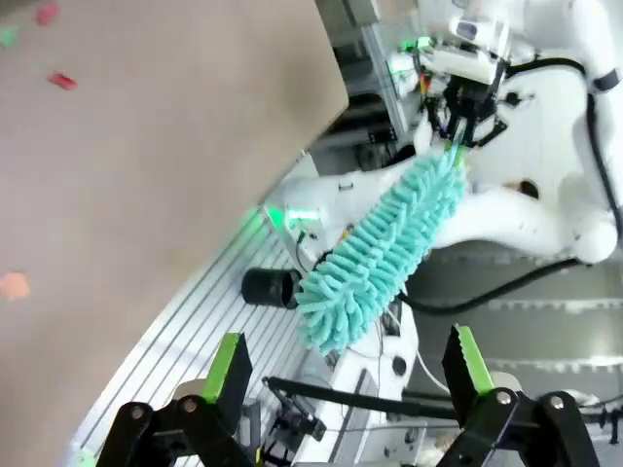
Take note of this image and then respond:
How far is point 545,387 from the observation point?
6.557 ft

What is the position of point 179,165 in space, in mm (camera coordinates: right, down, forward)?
(-162, -90, 408)

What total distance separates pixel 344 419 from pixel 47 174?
84.4cm

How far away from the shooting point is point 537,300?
7.836 feet

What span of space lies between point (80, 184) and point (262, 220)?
1.553 ft

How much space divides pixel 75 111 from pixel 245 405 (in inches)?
23.77

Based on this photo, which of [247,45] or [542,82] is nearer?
[247,45]

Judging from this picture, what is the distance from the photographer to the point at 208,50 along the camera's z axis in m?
0.440

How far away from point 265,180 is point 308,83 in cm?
25.8

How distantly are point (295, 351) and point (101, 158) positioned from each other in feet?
2.210

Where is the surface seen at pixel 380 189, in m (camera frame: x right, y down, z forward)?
(0.140, -0.101, 0.707)

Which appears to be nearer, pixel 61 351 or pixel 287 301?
pixel 61 351

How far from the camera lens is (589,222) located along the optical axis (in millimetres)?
512

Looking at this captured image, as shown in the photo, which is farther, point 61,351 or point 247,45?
point 247,45

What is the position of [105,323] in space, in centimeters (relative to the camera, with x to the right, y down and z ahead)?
(-21.4, 8.8, 31.7)

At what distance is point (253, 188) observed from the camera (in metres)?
0.527

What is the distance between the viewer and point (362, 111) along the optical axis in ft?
6.084

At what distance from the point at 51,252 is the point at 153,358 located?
0.998ft

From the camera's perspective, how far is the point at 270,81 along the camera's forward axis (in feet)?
1.848

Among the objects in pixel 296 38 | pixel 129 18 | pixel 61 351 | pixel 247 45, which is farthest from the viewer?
pixel 296 38

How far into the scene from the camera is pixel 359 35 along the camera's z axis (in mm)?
1529

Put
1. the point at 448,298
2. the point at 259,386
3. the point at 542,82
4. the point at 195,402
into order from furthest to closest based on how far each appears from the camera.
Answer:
1. the point at 448,298
2. the point at 542,82
3. the point at 259,386
4. the point at 195,402

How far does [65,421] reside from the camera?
25.9 centimetres
